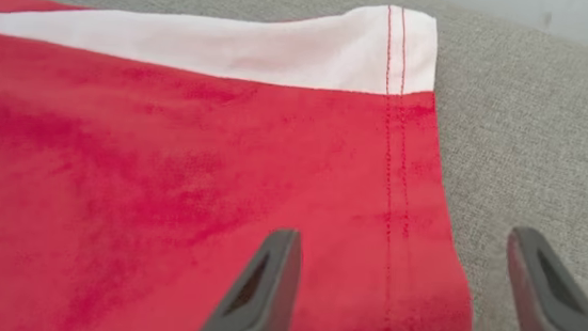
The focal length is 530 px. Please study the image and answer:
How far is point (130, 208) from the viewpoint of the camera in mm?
166

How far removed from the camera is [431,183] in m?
0.17

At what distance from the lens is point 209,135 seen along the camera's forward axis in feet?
0.59

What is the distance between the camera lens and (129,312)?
0.471 feet

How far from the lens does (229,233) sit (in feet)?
0.51

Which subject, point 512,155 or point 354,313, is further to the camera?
point 512,155

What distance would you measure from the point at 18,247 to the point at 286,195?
0.07m

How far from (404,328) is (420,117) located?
3.24 inches

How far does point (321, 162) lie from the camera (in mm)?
172

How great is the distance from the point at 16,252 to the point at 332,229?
0.278 feet

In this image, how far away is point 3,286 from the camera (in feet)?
0.50

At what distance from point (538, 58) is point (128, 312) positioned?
192 mm

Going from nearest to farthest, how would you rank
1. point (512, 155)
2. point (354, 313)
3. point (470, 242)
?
1. point (354, 313)
2. point (470, 242)
3. point (512, 155)

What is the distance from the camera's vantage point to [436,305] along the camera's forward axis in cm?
13.1

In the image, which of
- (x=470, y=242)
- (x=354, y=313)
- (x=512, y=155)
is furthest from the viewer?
(x=512, y=155)

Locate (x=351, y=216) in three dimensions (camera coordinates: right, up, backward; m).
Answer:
(0.017, -0.015, -0.156)

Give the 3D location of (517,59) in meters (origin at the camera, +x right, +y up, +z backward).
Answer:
(0.100, 0.049, -0.225)

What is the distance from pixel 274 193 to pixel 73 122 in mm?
69

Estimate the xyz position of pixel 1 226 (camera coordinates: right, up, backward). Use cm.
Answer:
(-7.9, -1.7, -16.5)

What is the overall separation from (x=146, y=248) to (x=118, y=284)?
0.01 meters

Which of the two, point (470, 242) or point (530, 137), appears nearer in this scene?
point (470, 242)

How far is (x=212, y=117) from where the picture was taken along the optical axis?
0.608 feet
